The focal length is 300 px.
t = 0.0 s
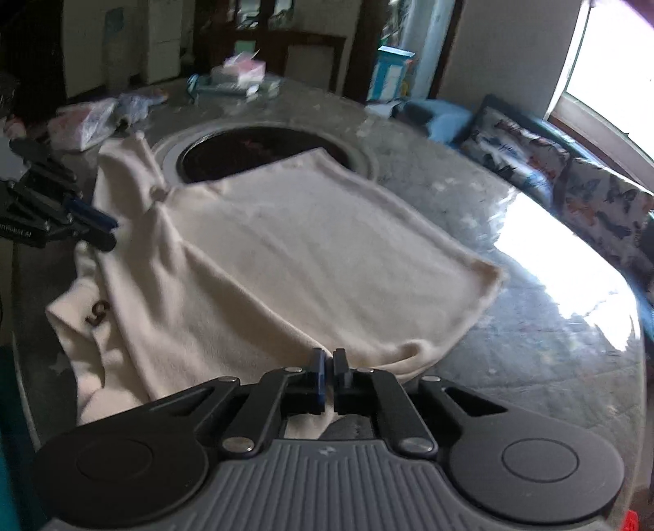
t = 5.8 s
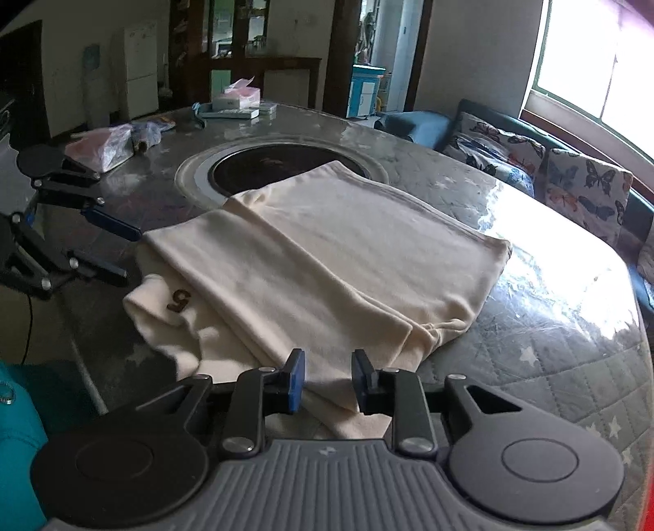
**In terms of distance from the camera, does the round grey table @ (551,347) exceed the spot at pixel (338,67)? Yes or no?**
no

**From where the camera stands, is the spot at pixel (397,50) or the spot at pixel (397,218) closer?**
the spot at pixel (397,218)

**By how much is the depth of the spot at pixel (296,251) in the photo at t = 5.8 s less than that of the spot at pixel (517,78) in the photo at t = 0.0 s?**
108.6 cm

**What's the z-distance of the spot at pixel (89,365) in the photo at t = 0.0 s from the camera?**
15.0 cm

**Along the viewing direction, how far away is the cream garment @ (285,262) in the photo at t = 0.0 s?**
24.7 cm

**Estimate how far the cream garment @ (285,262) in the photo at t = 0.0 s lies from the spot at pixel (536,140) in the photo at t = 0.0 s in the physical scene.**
185.8 cm

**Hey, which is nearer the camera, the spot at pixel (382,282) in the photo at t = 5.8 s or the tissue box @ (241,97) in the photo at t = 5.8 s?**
the spot at pixel (382,282) in the photo at t = 5.8 s

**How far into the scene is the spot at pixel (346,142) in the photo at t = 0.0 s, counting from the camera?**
44.7 cm

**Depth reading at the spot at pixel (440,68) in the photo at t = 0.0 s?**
167.7 cm

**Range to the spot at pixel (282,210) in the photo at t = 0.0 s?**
29.5 cm

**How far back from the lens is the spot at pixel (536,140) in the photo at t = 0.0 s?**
133.2 cm

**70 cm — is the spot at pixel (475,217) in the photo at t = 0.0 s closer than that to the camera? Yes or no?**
yes

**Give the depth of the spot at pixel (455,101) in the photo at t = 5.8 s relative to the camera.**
175.7 cm

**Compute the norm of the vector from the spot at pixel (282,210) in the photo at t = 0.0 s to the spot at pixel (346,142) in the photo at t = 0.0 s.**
22.8 cm

